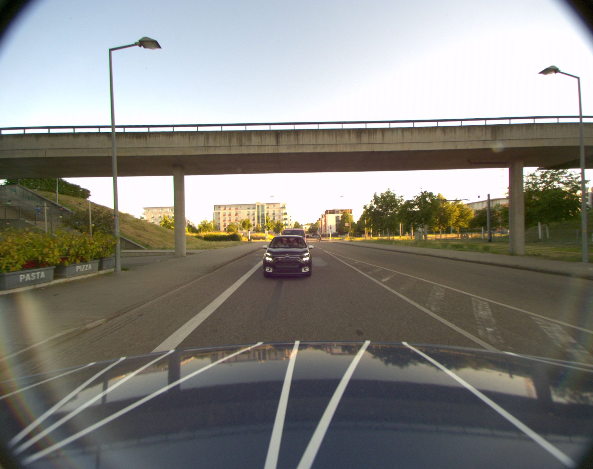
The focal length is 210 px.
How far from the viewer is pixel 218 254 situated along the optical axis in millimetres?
14482

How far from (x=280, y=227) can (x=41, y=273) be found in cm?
5365

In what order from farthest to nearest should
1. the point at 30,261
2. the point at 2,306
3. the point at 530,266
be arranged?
the point at 530,266
the point at 30,261
the point at 2,306

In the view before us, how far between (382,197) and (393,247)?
37.9 ft

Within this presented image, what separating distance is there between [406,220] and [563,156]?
39.7ft

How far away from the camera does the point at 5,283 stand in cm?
495

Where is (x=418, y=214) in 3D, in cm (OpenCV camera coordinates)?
(1300, -244, 2242)

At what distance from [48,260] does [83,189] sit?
24514 millimetres

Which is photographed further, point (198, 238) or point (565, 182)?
point (198, 238)

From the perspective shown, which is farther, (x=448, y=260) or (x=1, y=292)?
(x=448, y=260)

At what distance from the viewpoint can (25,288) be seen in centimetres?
531

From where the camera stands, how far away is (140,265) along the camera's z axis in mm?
10283

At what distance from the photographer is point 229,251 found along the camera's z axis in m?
17.5

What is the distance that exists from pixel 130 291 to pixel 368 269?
8.56 metres

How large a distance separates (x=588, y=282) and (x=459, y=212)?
48.1m

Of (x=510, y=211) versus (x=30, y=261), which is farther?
(x=510, y=211)

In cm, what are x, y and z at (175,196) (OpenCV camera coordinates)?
(-729, -240, 1240)

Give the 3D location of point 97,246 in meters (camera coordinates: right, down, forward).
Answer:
(-6.66, 0.33, 6.91)

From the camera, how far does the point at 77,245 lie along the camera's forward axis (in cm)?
649

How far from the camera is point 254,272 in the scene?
8.88 meters

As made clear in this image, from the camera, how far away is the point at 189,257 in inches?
514

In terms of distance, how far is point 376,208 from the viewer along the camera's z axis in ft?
103

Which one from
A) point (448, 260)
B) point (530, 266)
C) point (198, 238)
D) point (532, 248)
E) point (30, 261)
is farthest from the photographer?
point (198, 238)
